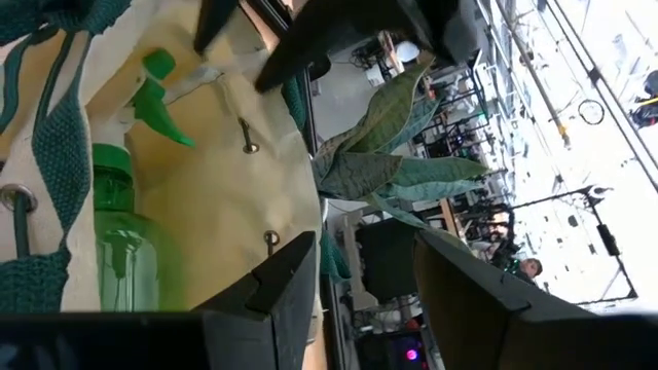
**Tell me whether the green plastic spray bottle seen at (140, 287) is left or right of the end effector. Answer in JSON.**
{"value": "left"}

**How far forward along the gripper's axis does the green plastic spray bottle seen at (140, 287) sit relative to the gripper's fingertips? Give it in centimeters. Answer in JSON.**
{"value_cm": 4.4}

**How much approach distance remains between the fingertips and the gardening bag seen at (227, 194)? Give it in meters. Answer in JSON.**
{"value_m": 0.101}

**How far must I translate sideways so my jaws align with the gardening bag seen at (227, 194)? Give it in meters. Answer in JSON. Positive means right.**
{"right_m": -0.075}

